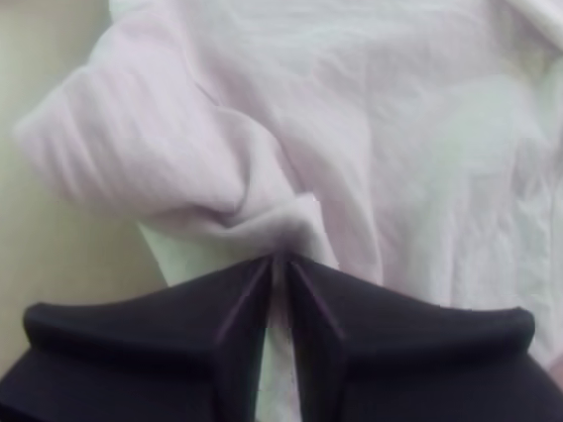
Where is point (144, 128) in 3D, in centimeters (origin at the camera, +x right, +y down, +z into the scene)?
(-4.8, -2.8, 11.0)

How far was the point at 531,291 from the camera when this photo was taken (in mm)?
116

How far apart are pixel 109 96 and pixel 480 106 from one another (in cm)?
16.6

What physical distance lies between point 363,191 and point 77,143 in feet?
0.358

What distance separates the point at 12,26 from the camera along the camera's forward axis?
0.549 ft

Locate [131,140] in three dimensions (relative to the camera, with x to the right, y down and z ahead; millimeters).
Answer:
(-52, -24, 108)

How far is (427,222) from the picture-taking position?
127mm

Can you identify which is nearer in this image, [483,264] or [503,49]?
[483,264]

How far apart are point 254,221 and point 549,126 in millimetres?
151

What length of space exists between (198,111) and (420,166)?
0.091 meters

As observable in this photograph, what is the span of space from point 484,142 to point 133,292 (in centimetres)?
16.9

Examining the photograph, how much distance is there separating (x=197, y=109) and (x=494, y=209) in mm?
128

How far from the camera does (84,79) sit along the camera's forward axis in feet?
0.364

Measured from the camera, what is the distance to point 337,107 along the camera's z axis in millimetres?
135

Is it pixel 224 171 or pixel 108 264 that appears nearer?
pixel 224 171

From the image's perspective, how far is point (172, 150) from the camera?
109 millimetres

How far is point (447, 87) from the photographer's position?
0.479 ft

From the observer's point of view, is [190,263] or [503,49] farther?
[503,49]

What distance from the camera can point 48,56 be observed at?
16.0 centimetres

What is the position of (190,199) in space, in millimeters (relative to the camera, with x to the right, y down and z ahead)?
(-30, -3, 109)

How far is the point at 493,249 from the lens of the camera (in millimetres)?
124
